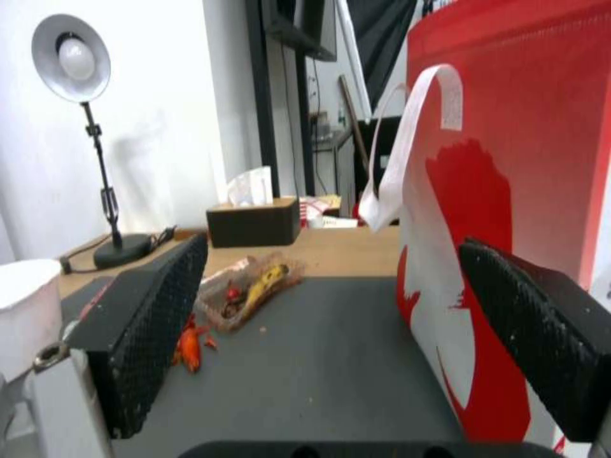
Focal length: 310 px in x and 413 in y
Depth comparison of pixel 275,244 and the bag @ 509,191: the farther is pixel 275,244.
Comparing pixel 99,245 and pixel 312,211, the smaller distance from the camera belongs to pixel 99,245.
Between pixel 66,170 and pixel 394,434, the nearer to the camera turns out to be pixel 394,434.
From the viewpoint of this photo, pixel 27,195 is 107 cm away.
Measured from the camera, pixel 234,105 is 94 cm away.
